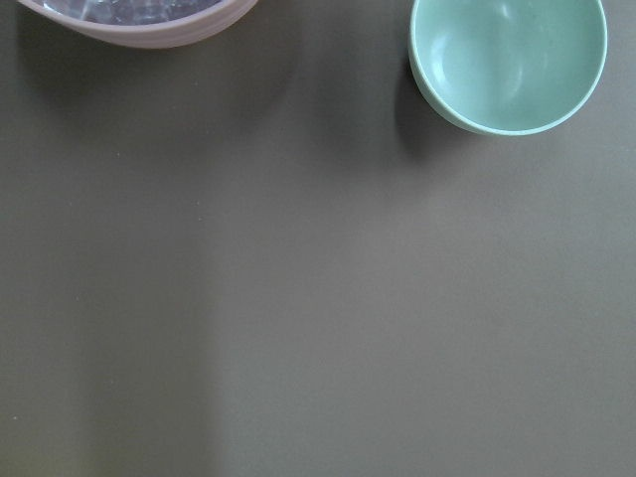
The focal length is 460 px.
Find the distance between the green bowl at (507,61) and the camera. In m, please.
about 0.347 metres
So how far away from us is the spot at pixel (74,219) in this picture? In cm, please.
about 32.9 centimetres
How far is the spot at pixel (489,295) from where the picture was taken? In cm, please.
about 35.5 centimetres
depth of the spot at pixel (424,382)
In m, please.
about 0.350 metres
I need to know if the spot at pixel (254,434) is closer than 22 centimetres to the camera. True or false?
false
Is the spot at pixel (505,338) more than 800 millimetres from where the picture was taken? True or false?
false
